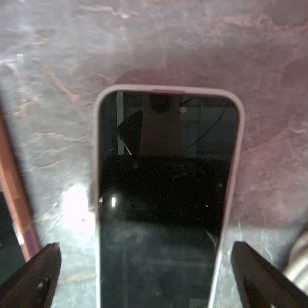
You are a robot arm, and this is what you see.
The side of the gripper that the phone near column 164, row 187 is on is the right.
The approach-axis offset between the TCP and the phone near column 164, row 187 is 2.2 centimeters.
